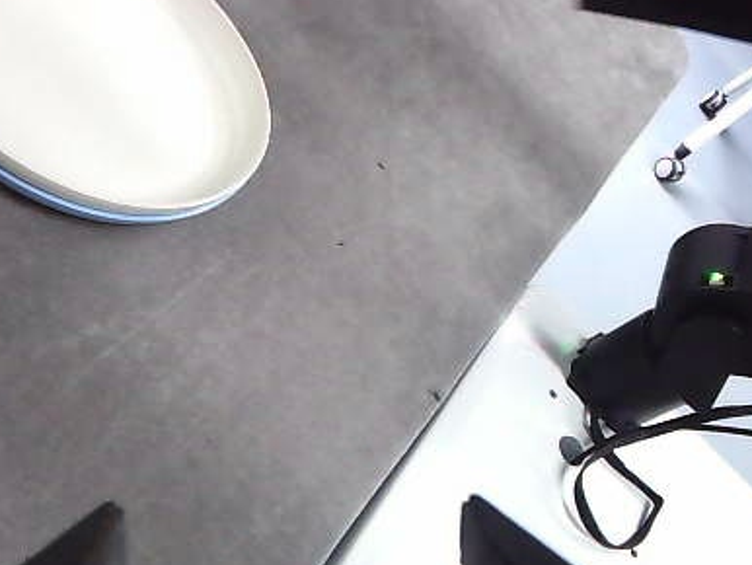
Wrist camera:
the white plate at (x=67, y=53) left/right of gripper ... Left
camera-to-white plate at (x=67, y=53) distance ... 19.1 inches
